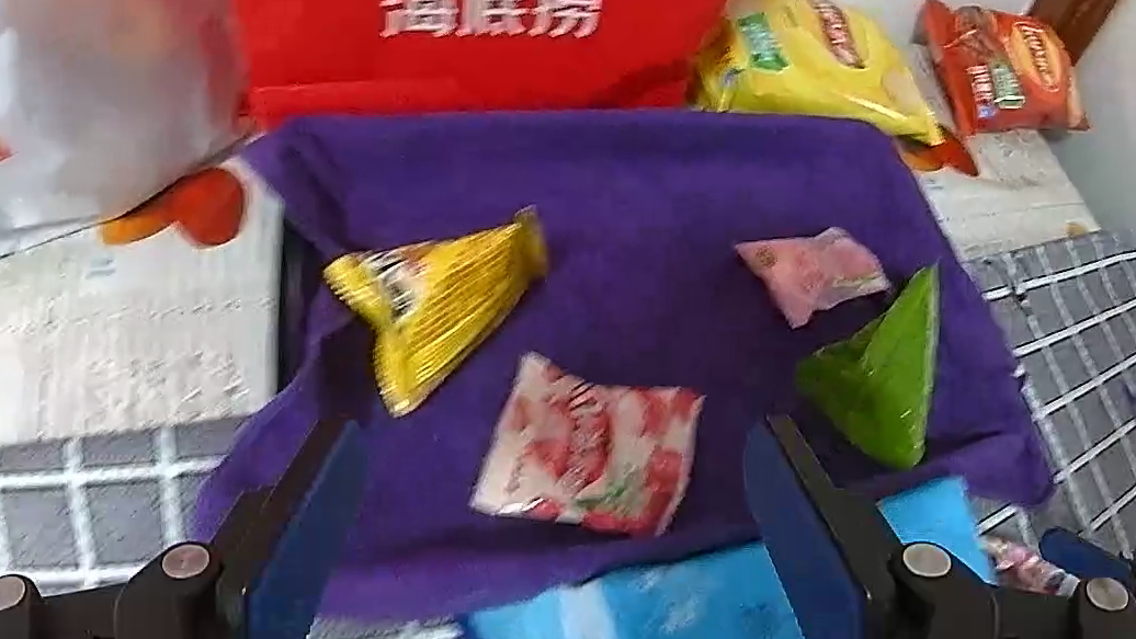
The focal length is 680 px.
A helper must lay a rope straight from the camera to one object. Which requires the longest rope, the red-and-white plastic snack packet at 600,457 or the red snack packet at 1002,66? The red snack packet
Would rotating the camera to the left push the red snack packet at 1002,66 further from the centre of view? Yes
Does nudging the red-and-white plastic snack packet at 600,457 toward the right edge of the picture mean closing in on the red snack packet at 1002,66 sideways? Yes
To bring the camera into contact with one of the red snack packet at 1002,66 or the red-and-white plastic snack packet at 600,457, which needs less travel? The red-and-white plastic snack packet
